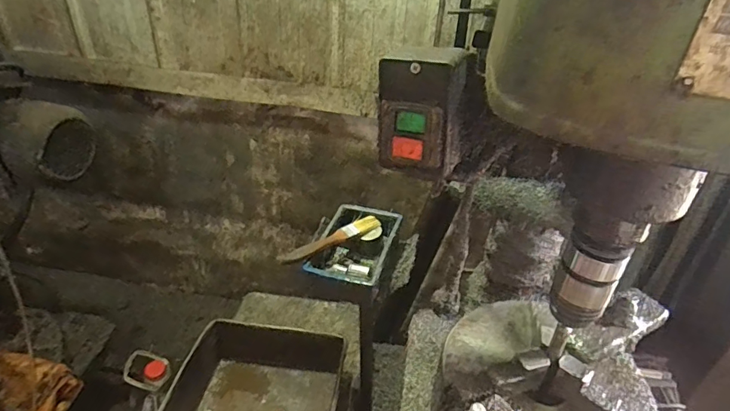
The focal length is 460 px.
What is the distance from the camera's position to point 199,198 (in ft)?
5.418

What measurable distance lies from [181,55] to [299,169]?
458 mm

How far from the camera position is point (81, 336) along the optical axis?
1.278 metres

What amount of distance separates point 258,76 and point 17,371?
89.8 centimetres

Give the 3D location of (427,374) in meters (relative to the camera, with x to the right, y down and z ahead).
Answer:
(0.071, 0.194, 0.530)

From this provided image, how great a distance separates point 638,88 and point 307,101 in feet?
3.738

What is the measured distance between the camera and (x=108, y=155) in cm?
155.7

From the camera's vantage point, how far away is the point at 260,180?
1.502 metres

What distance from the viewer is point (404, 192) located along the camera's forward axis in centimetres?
147.2

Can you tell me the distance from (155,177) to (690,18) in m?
1.677

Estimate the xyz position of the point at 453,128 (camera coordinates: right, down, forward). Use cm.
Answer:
(6.7, -5.8, 34.9)

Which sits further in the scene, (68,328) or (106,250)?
(106,250)

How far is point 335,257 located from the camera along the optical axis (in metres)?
0.677

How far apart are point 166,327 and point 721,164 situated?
210.2 cm

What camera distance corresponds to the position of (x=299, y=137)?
1.388m

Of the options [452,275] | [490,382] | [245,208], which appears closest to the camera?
[490,382]

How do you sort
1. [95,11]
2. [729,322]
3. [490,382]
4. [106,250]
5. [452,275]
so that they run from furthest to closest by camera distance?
1. [106,250]
2. [95,11]
3. [729,322]
4. [452,275]
5. [490,382]

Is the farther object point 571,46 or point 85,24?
point 85,24

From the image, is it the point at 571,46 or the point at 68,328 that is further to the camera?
the point at 68,328

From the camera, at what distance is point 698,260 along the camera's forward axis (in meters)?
1.240

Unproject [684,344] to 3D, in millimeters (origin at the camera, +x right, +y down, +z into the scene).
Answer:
(801, 348, 1160)

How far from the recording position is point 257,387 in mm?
934

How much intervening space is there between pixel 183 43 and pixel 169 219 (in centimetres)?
73.4
